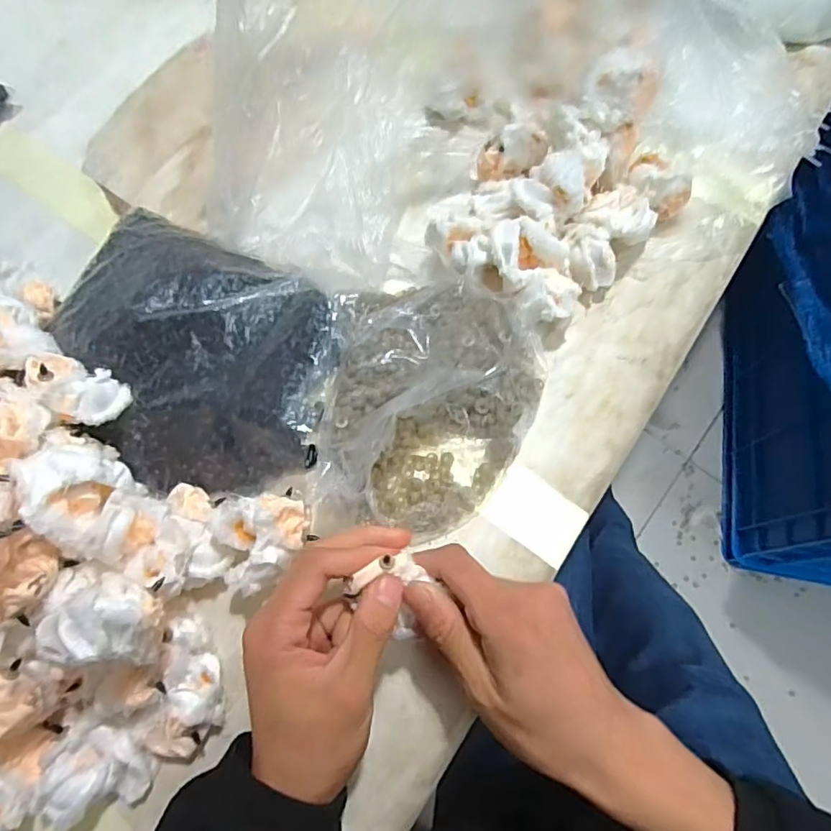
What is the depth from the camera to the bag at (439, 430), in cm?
37.7
